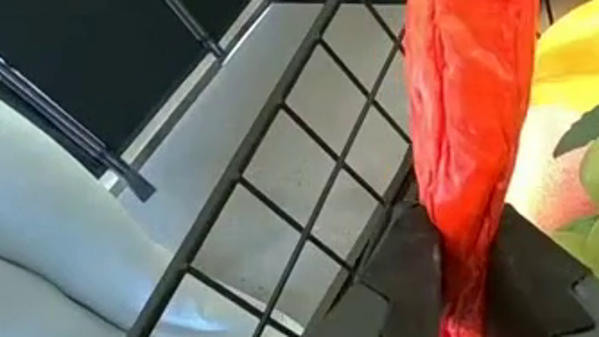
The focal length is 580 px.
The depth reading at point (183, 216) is 1.83 meters.
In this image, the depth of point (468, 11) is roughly 0.07 meters.
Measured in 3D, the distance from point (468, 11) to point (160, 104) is 2.18 meters.
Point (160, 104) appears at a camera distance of 2.19 meters.
